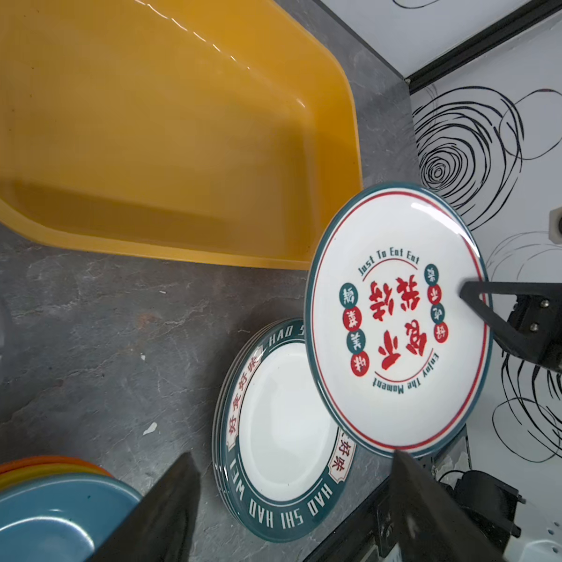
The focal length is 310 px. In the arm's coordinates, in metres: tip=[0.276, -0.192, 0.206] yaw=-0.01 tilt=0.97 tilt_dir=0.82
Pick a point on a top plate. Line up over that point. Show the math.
Top plate: at (398, 342)
Where the gripper would land: (101, 399)
Gap right in the image ≈ 0.173 m
Gap up in the image ≈ 0.038 m
Image right, in the arm's axes = (cos(yaw), sin(yaw)) = (cos(-0.01), sin(-0.01)) = (1.000, -0.010)
Image up, in the arm's axes = (-sin(yaw), cos(yaw)) = (0.010, 1.000)
Move = gap right × image right + gap up × image up = 0.173 × (1.000, -0.010) + 0.038 × (0.010, 1.000) = (0.173, 0.036) m
Target = tip + move = (0.276, -0.192) + (0.173, 0.036) = (0.449, -0.156) m
Length of the move = √(0.173² + 0.036²) = 0.177 m
Lined up to begin with (within 0.02 m)? 0.177 ≥ 0.02, so no
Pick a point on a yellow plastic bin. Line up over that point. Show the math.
Yellow plastic bin: at (151, 129)
Where the gripper would land: (101, 399)
Gap right in the image ≈ 0.014 m
Gap up in the image ≈ 0.211 m
Image right, in the arm's axes = (cos(yaw), sin(yaw)) = (cos(-0.01), sin(-0.01)) = (1.000, -0.010)
Image up, in the arm's axes = (-sin(yaw), cos(yaw)) = (0.010, 1.000)
Move = gap right × image right + gap up × image up = 0.014 × (1.000, -0.010) + 0.211 × (0.010, 1.000) = (0.016, 0.211) m
Target = tip + move = (0.276, -0.192) + (0.016, 0.211) = (0.292, 0.019) m
Length of the move = √(0.016² + 0.211²) = 0.212 m
Lined up to begin with (within 0.02 m)? 0.212 ≥ 0.02, so no
